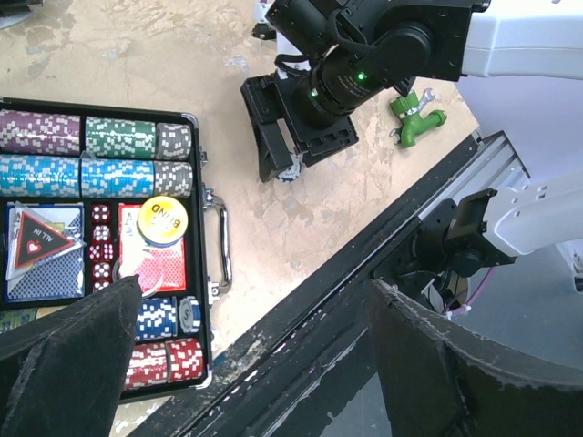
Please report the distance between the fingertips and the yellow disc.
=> about 27.7 centimeters
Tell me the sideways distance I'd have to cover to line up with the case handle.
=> left by 6.1 centimeters
